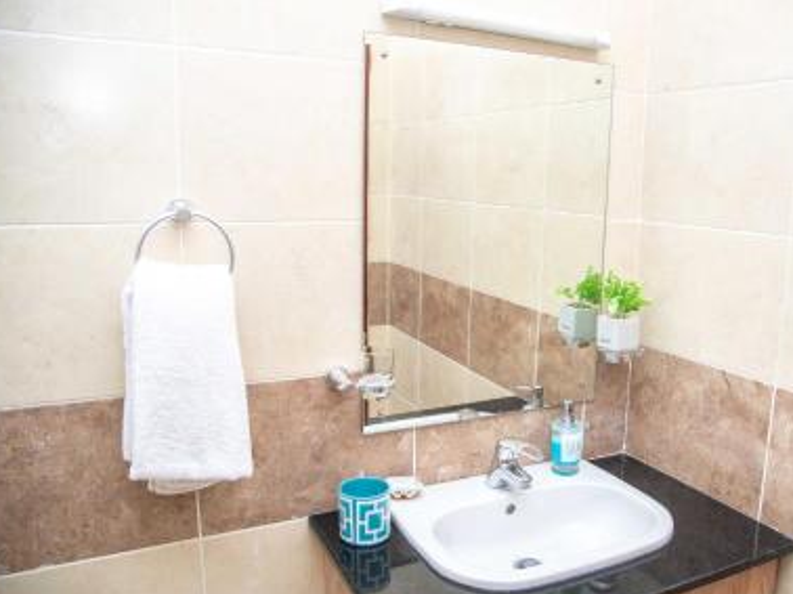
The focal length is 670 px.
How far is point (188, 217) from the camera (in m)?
1.13
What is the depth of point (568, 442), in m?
1.53
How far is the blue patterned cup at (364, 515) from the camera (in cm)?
122.9
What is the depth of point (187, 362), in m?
1.07
